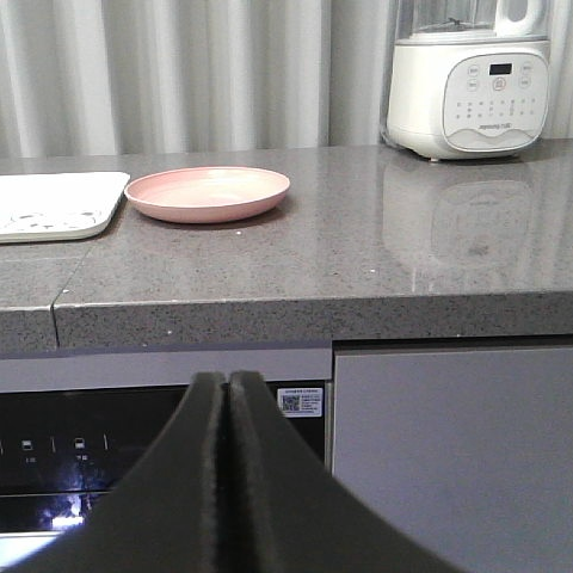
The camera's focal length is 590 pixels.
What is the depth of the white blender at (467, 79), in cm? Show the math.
Real size ≈ 21.5 cm
Opposite edges: (392, 79), (548, 79)
Size in the image = 548 - 392 = 156 px
Distance = focal length × real size / size in the image = 590 × 21.5 / 156 = 81.3 cm
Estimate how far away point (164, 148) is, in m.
1.07
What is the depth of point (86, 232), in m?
0.61
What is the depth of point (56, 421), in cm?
52.5
